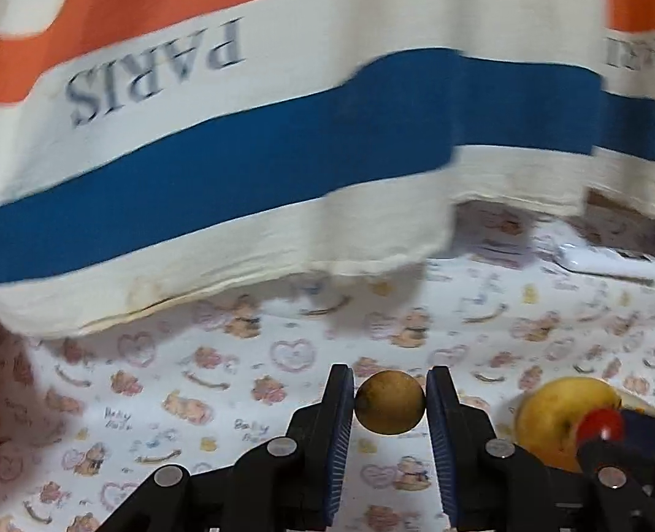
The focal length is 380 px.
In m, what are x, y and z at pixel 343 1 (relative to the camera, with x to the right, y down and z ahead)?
(0.003, -0.152, 0.178)

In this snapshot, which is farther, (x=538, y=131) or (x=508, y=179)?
(x=508, y=179)

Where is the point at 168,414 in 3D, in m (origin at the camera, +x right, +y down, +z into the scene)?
(-0.148, 0.130, 0.300)

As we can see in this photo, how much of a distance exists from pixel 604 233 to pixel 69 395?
25.39 inches

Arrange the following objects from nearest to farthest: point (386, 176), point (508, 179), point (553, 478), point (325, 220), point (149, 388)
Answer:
1. point (553, 478)
2. point (386, 176)
3. point (325, 220)
4. point (508, 179)
5. point (149, 388)

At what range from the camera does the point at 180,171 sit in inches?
8.26

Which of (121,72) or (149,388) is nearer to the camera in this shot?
(121,72)

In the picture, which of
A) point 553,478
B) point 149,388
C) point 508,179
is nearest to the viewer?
point 553,478

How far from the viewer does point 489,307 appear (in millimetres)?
289

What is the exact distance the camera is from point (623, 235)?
1.321 ft

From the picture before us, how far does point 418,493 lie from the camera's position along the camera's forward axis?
0.24 meters

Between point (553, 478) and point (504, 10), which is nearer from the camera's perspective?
point (553, 478)

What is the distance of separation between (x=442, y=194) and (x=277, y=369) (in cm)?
19.8

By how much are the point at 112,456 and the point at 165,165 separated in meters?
0.23

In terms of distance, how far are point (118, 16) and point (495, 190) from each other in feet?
0.94

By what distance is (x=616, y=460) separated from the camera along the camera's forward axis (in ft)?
0.32

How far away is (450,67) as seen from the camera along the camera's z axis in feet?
0.53

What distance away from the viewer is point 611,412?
0.392ft

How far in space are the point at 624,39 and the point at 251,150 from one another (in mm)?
385

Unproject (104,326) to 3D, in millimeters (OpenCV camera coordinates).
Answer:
(-150, 38, 218)

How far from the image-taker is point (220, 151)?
8.21 inches

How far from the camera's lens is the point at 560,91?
0.640 feet

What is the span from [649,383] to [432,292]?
1.221 feet
